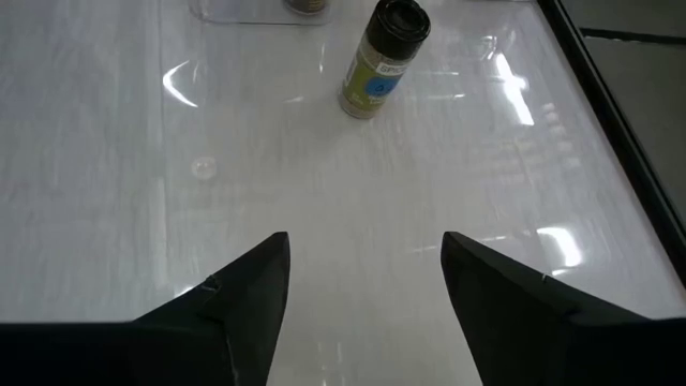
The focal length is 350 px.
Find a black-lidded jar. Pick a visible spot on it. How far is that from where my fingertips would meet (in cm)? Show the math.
Where the fingertips would meet: at (375, 252), depth ≈ 10.9 cm
Black-lidded jar: at (383, 59), depth ≈ 26.9 cm
Forward = object depth - fingertip depth = 26.9 - 10.9 = 16.0 cm
Right of the fingertips ≈ 2.2 cm
Down from the fingertips ≈ -12.2 cm
Total distance = √(forward² + right² + down²) = √(16.0² + 2.2² + (-12.2)²) = 20.2 cm
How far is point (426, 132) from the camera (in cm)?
36.0
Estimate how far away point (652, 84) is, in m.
1.961
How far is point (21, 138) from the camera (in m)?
0.255
